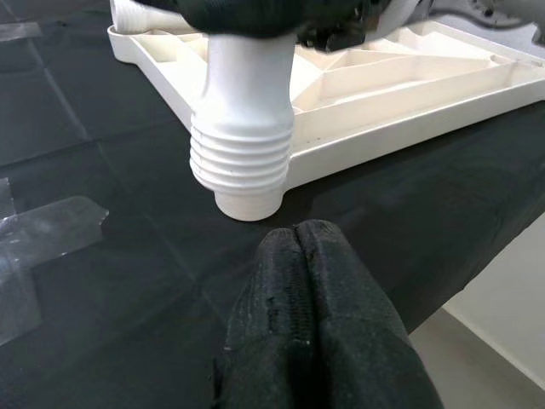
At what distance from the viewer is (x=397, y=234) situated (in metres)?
0.253

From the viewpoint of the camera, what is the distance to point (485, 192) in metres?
0.298

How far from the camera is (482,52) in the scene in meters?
0.449

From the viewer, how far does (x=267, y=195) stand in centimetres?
22.9

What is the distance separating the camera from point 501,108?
1.252ft

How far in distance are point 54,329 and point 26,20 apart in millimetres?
504

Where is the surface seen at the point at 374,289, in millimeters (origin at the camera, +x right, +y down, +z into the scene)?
(20, 16, 68)

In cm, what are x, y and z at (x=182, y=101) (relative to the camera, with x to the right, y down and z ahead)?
(-8.0, -9.1, 30.3)

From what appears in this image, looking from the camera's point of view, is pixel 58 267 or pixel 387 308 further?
pixel 58 267

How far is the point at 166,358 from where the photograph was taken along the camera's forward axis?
0.587ft

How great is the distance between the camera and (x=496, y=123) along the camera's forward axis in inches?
15.11

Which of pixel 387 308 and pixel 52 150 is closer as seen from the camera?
pixel 387 308

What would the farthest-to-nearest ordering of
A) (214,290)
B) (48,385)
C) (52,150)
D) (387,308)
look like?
(52,150)
(214,290)
(48,385)
(387,308)

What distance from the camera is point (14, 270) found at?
0.674ft

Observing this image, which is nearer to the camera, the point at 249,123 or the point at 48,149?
the point at 249,123

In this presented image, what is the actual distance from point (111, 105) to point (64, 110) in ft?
0.136

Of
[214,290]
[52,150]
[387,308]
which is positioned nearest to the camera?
[387,308]

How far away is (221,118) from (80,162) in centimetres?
16.2

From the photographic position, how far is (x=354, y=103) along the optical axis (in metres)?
0.312

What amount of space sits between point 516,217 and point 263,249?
1.029ft

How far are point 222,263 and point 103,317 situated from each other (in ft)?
0.239

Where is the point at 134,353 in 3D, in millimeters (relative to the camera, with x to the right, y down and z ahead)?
(-72, 76, 179)

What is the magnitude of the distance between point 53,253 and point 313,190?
0.185 metres
